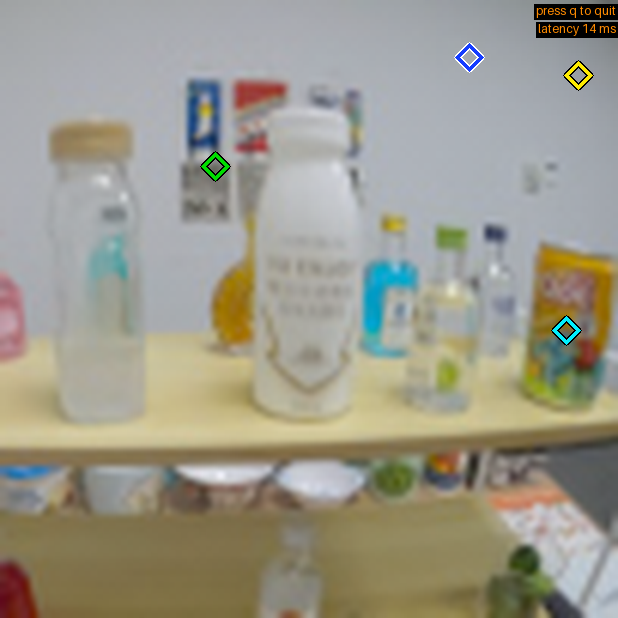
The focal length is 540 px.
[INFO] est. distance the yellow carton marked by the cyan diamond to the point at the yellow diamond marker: 104.7 in.
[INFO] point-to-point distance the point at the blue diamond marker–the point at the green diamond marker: 49.6 in.
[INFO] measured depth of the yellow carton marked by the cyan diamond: 11.1 in.
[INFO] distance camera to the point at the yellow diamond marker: 88.4 in.
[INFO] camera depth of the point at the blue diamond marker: 83.0 in.
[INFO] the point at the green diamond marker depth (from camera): 77.7 in.
